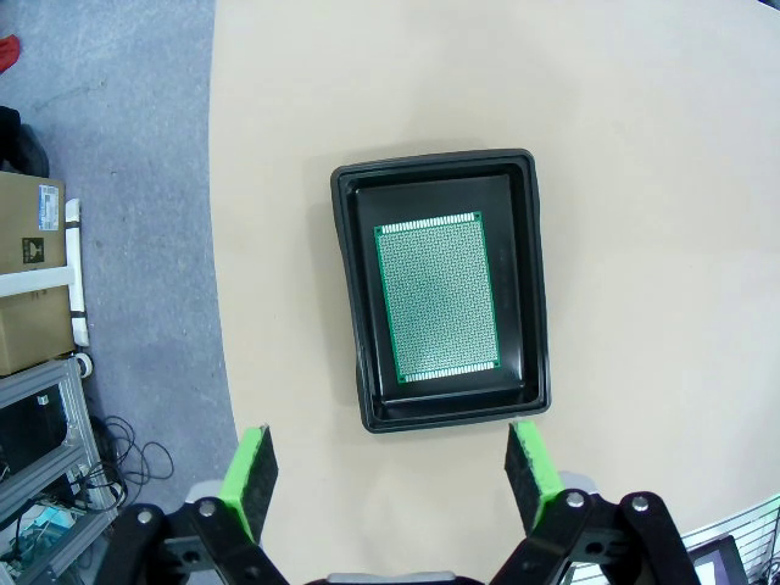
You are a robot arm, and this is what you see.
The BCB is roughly 80 mm across.
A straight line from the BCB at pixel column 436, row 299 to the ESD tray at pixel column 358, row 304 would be 62 mm long.
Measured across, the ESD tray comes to 134 mm.
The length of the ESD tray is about 191 mm.
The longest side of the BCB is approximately 120 mm.
